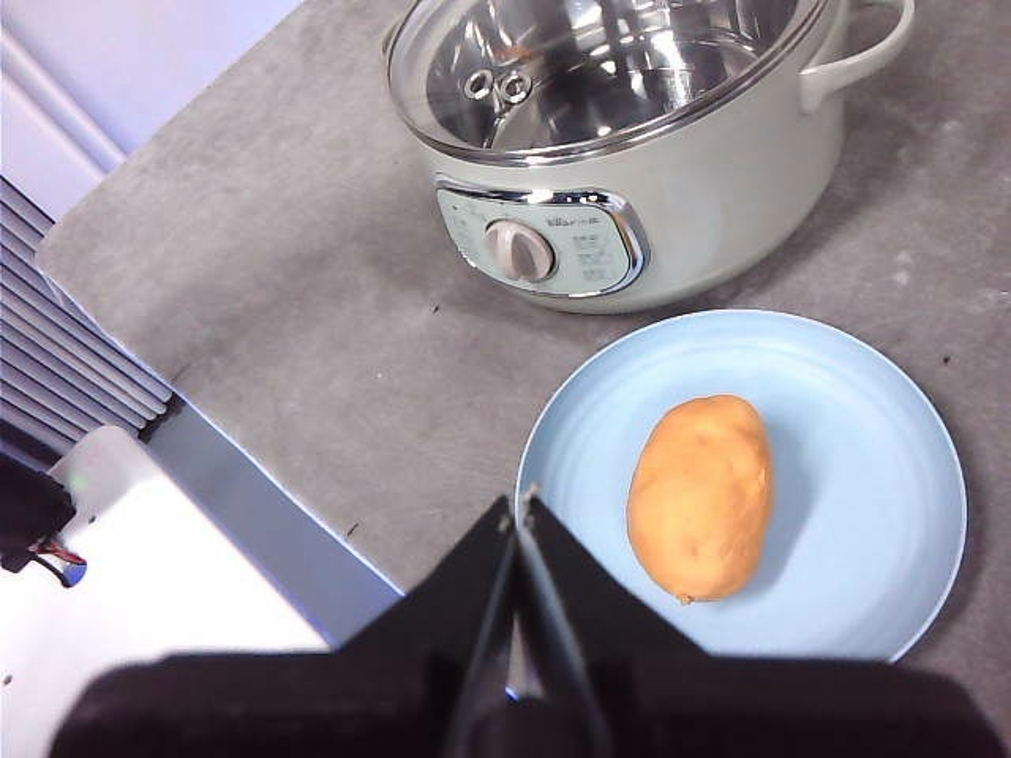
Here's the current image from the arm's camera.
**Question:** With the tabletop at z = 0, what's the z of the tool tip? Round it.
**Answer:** 23 cm

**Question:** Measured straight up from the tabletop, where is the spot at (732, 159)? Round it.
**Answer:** 10 cm

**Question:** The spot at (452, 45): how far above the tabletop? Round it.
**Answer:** 12 cm

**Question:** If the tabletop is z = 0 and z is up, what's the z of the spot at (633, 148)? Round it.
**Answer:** 13 cm

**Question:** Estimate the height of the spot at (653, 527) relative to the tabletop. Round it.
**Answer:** 5 cm

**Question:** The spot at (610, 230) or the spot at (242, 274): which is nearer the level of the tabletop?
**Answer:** the spot at (242, 274)

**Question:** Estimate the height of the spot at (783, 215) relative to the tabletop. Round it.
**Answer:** 5 cm

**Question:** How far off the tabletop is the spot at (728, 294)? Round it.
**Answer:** 0 cm

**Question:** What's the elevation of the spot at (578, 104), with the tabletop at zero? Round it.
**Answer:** 5 cm

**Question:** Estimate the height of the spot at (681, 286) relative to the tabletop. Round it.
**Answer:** 4 cm

